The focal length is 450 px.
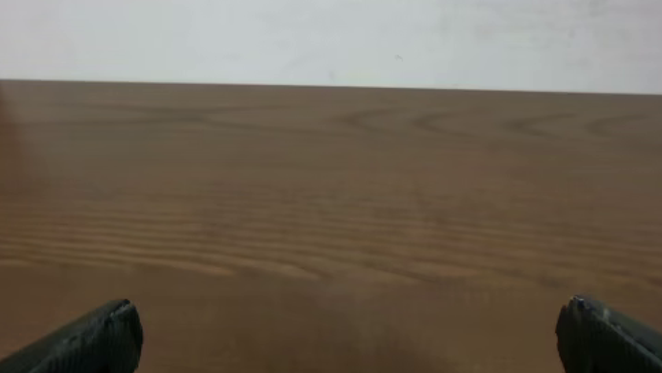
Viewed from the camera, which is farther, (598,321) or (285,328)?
(285,328)

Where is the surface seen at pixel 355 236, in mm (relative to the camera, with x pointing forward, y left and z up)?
(363, -20, -40)

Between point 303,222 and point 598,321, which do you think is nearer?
point 598,321

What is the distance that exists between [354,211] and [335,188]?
0.038m

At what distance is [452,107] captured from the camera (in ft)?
1.814

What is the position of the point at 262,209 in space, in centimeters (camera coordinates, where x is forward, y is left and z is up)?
(39.5, 5.9, -1.9)

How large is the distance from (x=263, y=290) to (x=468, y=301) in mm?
142

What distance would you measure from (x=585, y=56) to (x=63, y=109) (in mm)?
674

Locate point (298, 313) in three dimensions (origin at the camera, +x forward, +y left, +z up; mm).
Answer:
(303, 22, -84)

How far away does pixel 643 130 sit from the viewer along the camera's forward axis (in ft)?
1.626

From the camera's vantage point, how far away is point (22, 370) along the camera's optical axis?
0.068 m

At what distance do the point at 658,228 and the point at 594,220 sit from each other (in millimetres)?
51

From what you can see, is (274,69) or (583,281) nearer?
(583,281)

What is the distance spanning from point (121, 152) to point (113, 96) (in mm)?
161

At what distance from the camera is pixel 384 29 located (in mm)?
559

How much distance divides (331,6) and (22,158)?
1.263 feet

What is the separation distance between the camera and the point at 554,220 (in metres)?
0.372

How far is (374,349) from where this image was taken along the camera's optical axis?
0.915ft

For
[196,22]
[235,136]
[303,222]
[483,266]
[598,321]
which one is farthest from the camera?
[196,22]

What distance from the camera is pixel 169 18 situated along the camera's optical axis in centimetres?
58.2

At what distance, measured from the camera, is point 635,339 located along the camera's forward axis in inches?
2.82

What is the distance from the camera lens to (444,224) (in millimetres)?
373

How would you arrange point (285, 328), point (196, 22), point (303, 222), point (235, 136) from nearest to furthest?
point (285, 328) < point (303, 222) < point (235, 136) < point (196, 22)
